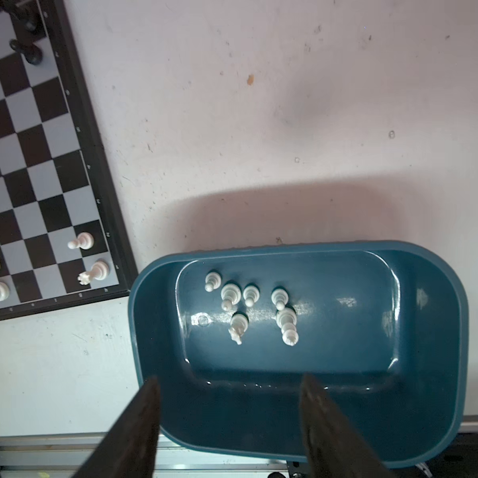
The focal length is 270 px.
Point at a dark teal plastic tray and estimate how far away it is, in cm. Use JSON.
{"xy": [377, 301], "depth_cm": 24.3}
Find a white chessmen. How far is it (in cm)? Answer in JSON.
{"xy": [98, 273], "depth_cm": 26.4}
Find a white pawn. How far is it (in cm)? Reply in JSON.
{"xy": [231, 291], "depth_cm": 25.6}
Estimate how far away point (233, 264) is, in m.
0.26
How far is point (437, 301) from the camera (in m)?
0.19
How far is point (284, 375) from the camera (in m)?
0.27
